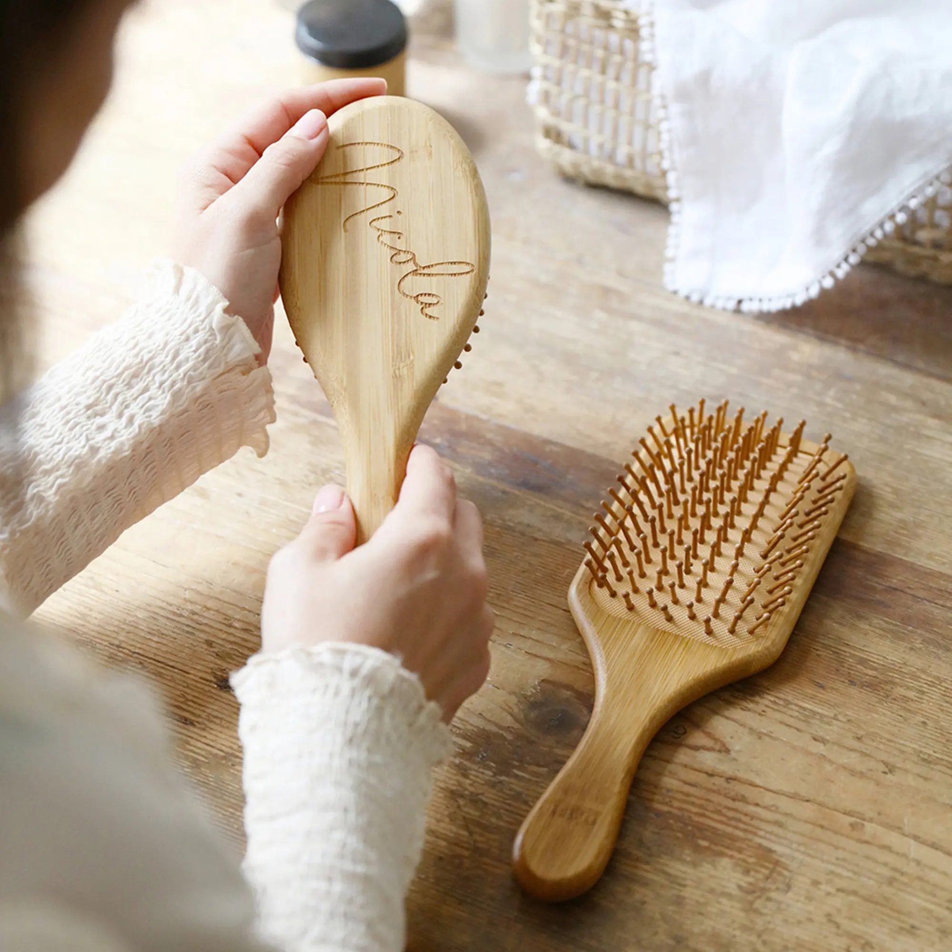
For this image, determine the depth of the brush handle at <581, 806>. [meters] Answer in a sentence.
Relative to the camera, the brush handle at <581, 806> sits at a depth of 0.632 m.
I'd like the distance from the camera to the wooden hairbrush with bristles at <680, 605>. [meters] Answer in a sentence.
The camera's distance to the wooden hairbrush with bristles at <680, 605> comes out to 0.697 m.
narrower than 0.2 m, the wooden hairbrush with bristles at <680, 605>? True or false?
true
Jaw opening for the brush handle at <581, 806> (meters)? Answer in a sentence.
The brush handle at <581, 806> is approximately 0.031 m in width.
